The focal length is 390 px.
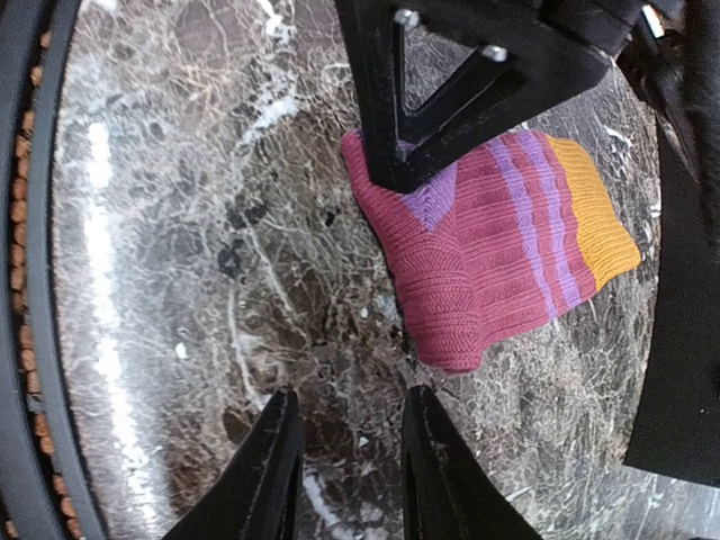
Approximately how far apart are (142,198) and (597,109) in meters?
0.270

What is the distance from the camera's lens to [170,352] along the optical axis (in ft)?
0.368

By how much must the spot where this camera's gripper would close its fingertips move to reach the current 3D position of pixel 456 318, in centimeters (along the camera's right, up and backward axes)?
(3.3, 1.5, -3.7)

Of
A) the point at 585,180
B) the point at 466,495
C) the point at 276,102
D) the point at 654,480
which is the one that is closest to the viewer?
the point at 466,495

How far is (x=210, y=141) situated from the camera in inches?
4.85

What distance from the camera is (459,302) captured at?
0.392 feet

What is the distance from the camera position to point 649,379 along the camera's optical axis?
0.640 ft

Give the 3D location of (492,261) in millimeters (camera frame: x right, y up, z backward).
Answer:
(55, 4, -140)

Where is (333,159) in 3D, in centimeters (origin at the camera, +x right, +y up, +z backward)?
(-0.6, 4.1, -13.8)

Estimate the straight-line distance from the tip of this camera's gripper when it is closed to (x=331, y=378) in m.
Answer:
0.050

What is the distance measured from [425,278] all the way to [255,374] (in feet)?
0.208

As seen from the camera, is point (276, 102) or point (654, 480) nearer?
point (276, 102)

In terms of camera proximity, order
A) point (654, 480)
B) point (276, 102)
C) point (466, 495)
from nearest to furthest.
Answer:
point (466, 495)
point (276, 102)
point (654, 480)

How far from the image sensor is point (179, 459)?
0.109 meters

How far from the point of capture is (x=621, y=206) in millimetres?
204

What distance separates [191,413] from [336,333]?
56 millimetres

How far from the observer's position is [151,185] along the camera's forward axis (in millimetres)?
115

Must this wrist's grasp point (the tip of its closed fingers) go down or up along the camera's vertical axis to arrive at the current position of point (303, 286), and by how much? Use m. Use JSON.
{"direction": "up", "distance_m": 0.025}

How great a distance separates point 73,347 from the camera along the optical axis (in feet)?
0.331

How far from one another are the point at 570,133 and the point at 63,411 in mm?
275

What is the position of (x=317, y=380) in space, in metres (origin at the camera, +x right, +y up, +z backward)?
(-0.011, -0.037, -0.128)

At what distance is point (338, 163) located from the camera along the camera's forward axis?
139mm

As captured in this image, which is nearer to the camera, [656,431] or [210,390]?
[210,390]

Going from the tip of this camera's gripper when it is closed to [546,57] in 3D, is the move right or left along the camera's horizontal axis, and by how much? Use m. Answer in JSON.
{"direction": "right", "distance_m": 0.043}

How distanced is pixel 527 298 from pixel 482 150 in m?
0.063

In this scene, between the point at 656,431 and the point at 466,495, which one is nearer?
the point at 466,495

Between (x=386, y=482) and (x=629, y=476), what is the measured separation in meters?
0.197
